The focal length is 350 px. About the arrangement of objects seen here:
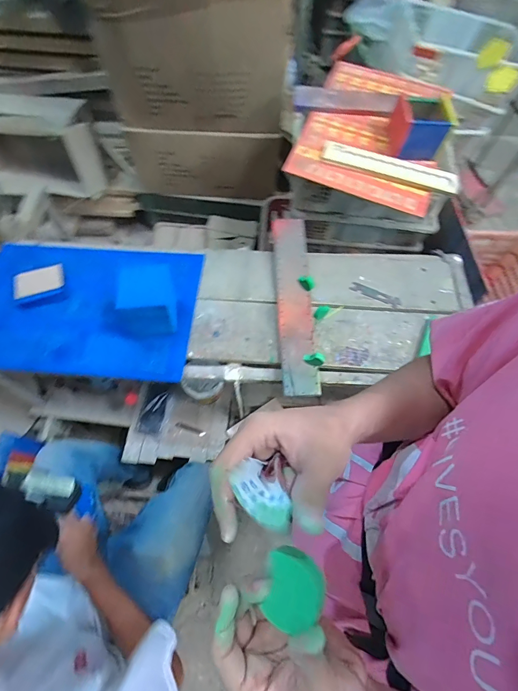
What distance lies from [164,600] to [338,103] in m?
1.46

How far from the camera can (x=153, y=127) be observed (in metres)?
1.33

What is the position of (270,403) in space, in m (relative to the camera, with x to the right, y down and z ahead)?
(0.038, 0.192, 1.151)

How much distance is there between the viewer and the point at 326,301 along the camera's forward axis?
3.153ft

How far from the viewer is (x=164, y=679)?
53.7 cm

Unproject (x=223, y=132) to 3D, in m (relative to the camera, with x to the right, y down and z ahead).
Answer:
(-0.139, -0.828, 1.357)

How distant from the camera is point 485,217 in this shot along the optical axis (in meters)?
1.96

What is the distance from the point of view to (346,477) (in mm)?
464

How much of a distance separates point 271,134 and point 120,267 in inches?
33.46

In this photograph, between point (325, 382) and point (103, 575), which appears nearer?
point (103, 575)

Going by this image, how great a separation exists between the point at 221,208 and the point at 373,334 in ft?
3.43

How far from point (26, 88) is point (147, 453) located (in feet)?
5.98

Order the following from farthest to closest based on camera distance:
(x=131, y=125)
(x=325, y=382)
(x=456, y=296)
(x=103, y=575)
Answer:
(x=131, y=125) → (x=456, y=296) → (x=325, y=382) → (x=103, y=575)

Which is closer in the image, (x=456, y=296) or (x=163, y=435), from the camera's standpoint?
(x=456, y=296)

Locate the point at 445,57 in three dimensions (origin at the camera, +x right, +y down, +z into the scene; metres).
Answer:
(0.664, -1.022, 1.238)

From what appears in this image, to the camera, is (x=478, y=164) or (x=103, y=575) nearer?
(x=103, y=575)

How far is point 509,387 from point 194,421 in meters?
1.01

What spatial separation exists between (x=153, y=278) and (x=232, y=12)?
0.75m

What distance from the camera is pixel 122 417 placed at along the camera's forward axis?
114.6 centimetres

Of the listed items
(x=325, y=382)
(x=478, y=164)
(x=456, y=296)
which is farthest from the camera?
(x=478, y=164)

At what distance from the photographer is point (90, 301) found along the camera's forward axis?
0.93 m

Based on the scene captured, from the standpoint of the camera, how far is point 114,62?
1155mm

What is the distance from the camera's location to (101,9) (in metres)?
1.02
